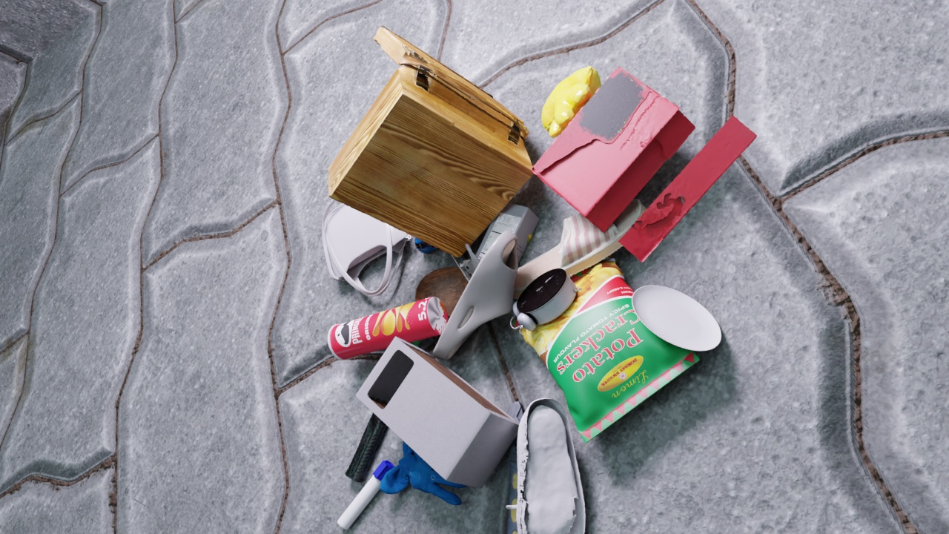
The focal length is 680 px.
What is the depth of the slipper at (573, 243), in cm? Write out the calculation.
Edge pixels: (517, 273), (644, 209)
Real span across the line of sight ≈ 23.5 cm
Apparent span = √((644 - 517)² + (273 - 209)²) = 142 px
Depth = focal length × real span / apparent span = 680 × 23.5 / 142 = 112.5 cm
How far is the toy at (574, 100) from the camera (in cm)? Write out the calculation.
Edge pixels: (594, 68), (543, 127)
Real span across the line of sight ≈ 13.5 cm
Apparent span = √((594 - 543)² + (127 - 68)²) = 78 px
Depth = focal length × real span / apparent span = 680 × 13.5 / 78 = 117.7 cm
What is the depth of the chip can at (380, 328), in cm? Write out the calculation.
Edge pixels: (328, 346), (444, 313)
Real span across the line of sight ≈ 21.7 cm
Apparent span = √((444 - 328)² + (346 - 313)²) = 121 px
Depth = focal length × real span / apparent span = 680 × 21.7 / 121 = 122.0 cm
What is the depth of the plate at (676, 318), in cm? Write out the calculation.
Edge pixels: (632, 294), (720, 341)
Real span across the line of sight ≈ 14.2 cm
Apparent span = √((720 - 632)² + (341 - 294)²) = 100 px
Depth = focal length × real span / apparent span = 680 × 14.2 / 100 = 96.6 cm
